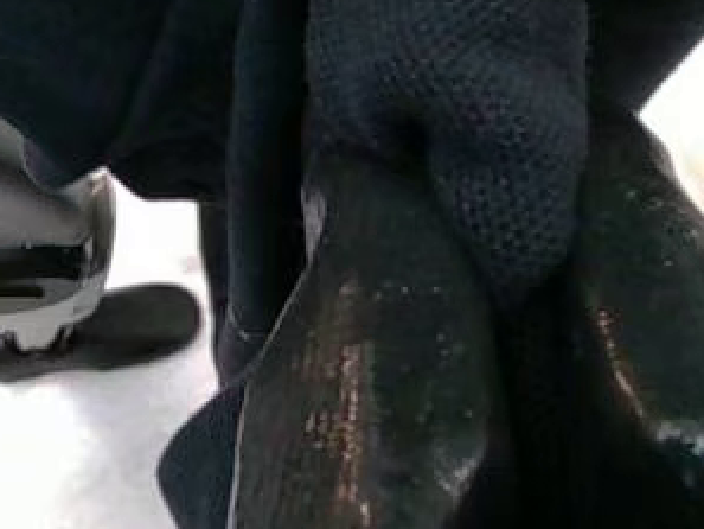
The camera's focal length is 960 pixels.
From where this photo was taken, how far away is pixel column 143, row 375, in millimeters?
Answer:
802 millimeters or so.
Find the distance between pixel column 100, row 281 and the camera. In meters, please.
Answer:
About 0.555 meters from the camera.
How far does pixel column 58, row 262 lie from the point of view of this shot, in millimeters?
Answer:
500 millimeters or so.
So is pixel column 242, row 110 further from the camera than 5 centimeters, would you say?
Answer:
yes
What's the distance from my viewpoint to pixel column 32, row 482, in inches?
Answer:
Its depth is about 30.4 inches.
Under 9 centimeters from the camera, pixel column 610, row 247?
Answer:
yes
